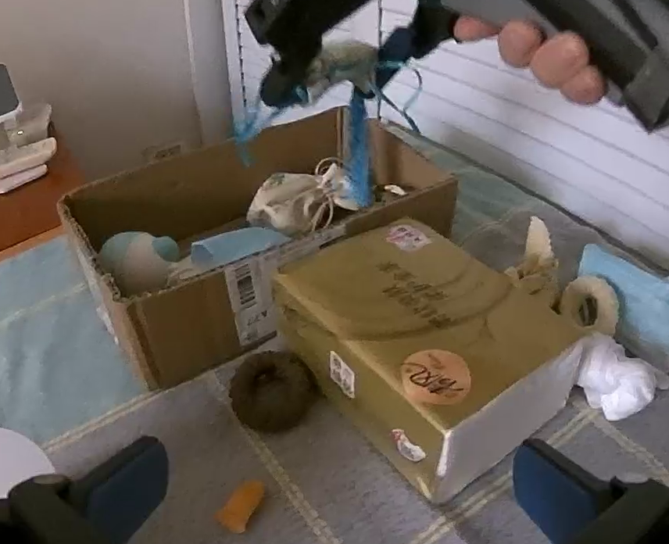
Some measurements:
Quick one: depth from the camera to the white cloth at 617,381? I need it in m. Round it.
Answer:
0.27 meters
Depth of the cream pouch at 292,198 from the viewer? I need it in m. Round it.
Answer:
0.40 meters
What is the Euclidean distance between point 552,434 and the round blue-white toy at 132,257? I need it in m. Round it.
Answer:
0.26 meters
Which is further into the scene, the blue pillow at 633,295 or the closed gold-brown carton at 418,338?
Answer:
the blue pillow
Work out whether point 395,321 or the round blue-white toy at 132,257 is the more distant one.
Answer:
the round blue-white toy at 132,257
